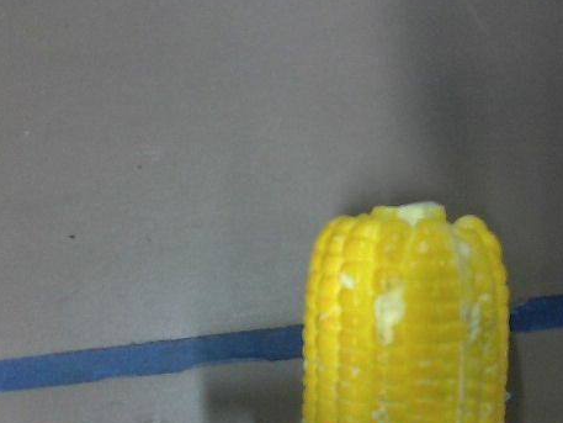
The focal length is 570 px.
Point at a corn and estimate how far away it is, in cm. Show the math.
Location: (404, 332)
Opposite edges: (304, 390), (504, 390)
Size in the image = 504 − 304 = 200 px
True size ≈ 4.8 cm
Depth = focal length × true size / size in the image = 570 × 4.8 / 200 = 13.7 cm
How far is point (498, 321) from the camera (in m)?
0.13
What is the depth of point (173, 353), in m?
0.18
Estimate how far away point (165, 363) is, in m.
0.18
